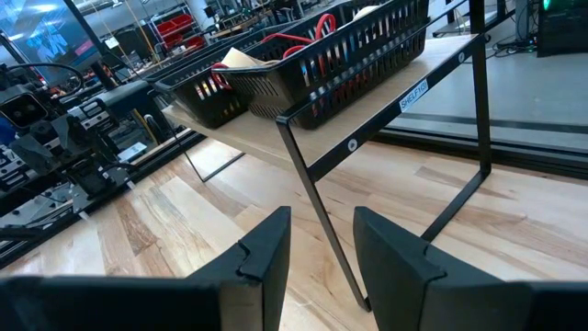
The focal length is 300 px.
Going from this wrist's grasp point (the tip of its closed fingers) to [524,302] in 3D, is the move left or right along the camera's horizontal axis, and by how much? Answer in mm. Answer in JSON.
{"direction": "right", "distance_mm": 17}

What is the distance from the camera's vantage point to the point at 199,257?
38.0 cm

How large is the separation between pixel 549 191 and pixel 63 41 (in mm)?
1214

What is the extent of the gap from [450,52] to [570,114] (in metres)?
1.888

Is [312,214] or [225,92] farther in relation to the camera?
[312,214]

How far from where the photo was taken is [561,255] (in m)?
0.225

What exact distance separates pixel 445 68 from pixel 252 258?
225 millimetres

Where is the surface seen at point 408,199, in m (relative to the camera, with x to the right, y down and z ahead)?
(0.126, 0.036, 0.330)

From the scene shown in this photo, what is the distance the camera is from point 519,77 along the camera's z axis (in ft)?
6.683

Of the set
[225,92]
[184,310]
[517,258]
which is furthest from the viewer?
[225,92]

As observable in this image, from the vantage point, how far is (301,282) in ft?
0.955

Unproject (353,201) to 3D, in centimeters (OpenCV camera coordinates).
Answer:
(7.1, 4.2, 36.1)

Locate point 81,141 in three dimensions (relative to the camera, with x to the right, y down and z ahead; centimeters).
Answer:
(-34.0, -4.2, 47.1)

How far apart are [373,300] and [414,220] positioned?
0.787 feet

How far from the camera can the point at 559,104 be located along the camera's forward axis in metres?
1.656

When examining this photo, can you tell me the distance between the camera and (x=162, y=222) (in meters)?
0.488

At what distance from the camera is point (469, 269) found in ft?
0.199

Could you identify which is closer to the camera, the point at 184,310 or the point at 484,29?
the point at 184,310

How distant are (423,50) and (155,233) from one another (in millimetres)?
443

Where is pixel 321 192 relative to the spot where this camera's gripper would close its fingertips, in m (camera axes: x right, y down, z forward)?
(0.025, 0.016, 0.291)

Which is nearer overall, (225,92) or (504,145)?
(225,92)

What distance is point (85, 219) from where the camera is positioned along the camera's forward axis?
2.014ft

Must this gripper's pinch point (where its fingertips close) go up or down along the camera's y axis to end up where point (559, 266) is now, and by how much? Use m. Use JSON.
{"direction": "down", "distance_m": 0.055}

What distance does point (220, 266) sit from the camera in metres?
0.063

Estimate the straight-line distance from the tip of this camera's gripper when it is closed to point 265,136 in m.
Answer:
0.137

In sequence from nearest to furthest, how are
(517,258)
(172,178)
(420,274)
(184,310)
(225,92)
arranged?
(184,310), (420,274), (517,258), (225,92), (172,178)

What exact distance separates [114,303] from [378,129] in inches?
7.27
